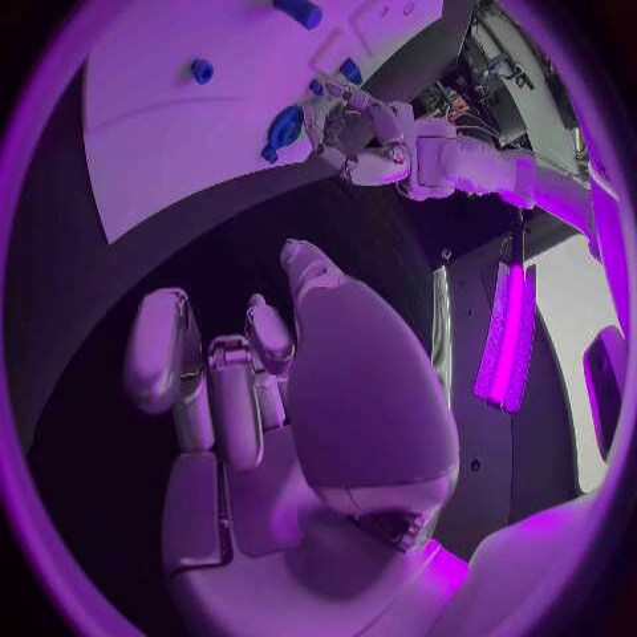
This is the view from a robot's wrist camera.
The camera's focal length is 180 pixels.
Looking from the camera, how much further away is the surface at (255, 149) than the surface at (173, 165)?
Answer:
8.5 cm.
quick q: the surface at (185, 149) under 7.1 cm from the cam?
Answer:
No.
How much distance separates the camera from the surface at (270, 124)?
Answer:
18.2 cm.
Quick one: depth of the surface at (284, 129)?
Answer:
19.9 cm.
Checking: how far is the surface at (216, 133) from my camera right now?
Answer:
13.6 cm.
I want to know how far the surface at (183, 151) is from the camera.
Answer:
12.0 cm.
